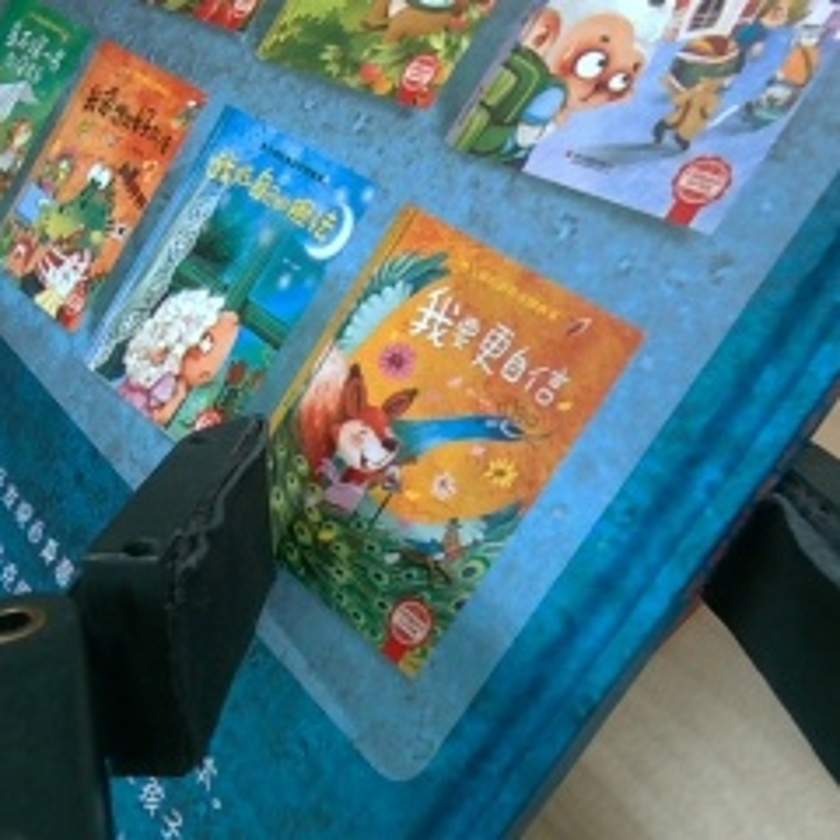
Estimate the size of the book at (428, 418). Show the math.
Actual size ≈ 4.7 cm
Endpoints: (315, 593), (525, 270)
Apparent size = √((525 − 315)² + (593 − 270)²) = 385 px
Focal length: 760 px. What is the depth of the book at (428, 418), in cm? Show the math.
Depth = focal length × actual size ÷ apparent size = 760 × 4.7 ÷ 385 = 9.3 cm
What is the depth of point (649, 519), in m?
0.077
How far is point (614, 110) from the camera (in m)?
0.086
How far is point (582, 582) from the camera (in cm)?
7.9
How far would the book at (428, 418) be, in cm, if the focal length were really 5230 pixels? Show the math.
Depth = focal length × actual size ÷ apparent size = 5230 × 4.7 ÷ 385 = 63.8 cm
